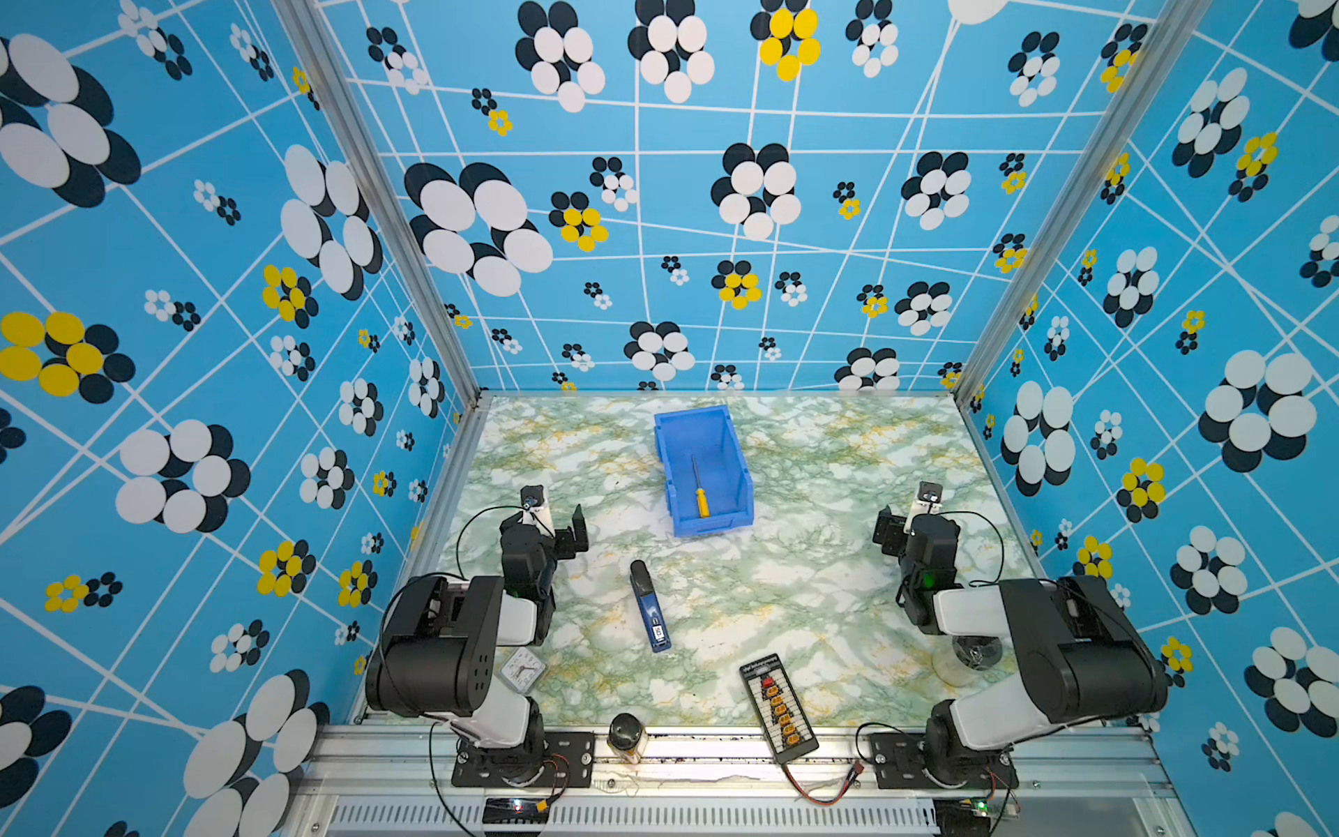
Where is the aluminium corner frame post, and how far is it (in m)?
(301, 18), 0.690 m
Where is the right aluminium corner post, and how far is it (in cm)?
(1180, 21), 68.7 cm
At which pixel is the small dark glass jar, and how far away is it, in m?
(626, 734), 0.678 m
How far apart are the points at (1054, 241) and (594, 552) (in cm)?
101.2
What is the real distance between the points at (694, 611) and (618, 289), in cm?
65.0
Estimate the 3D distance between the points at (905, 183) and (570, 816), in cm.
112.5
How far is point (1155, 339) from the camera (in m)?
0.76
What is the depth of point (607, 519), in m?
1.01
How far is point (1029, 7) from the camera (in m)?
0.71
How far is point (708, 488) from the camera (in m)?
1.04
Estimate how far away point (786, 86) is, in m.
0.79
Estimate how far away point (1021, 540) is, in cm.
102.9
